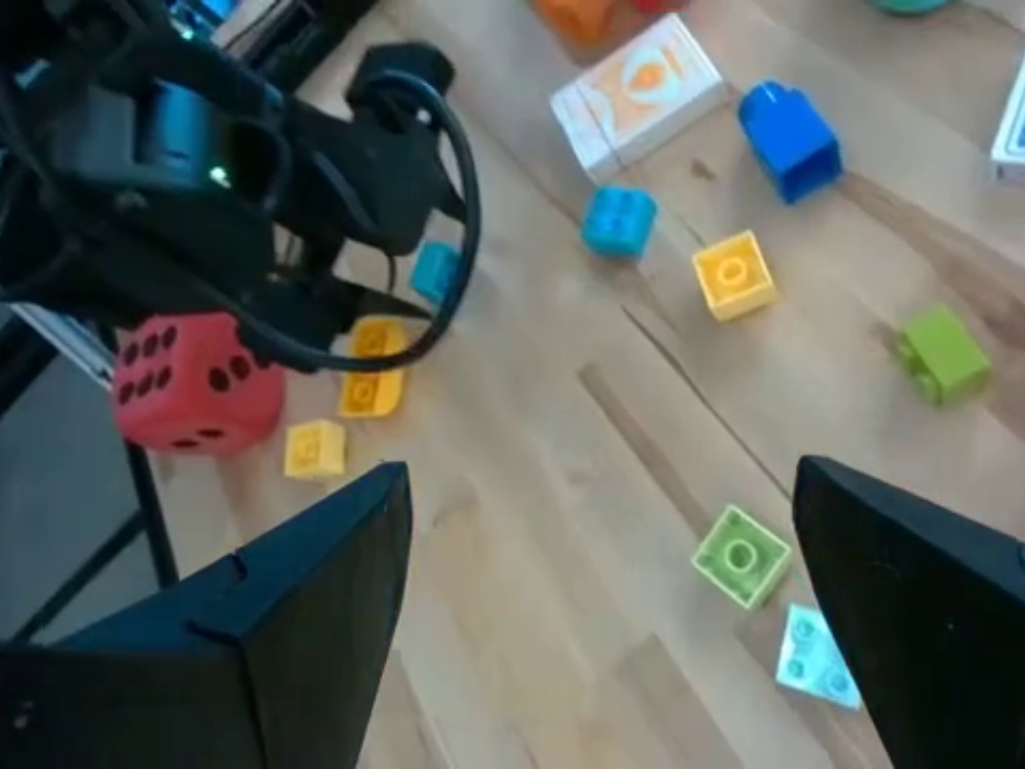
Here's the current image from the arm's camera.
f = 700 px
What's the physical length of the dark blue block at pixel 795,142? Round it. 6 cm
Can you tell how far the light blue block at pixel 438,257 is from the camera? Round it. 43 cm
Set the gripper width for the dark blue block at pixel 795,142: how wide is it? Round it. 3 cm
How wide does the hand have to open to take the green block at pixel 742,556? Round it. 3 cm
So how far is the dark blue block at pixel 795,142 from the light blue block at pixel 438,257? Round it. 21 cm
